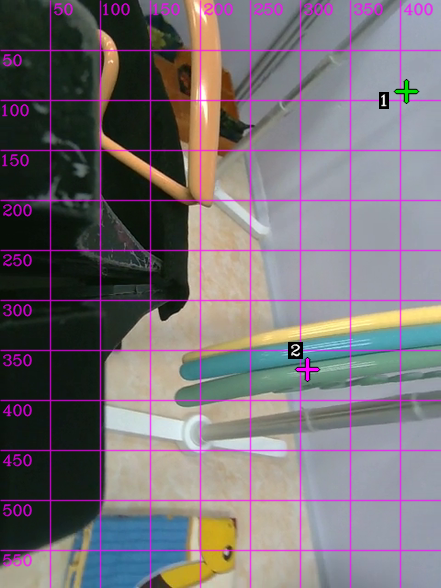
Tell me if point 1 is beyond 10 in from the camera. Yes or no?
Yes.
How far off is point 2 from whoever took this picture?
7.2 in.
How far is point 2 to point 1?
25.9 in.
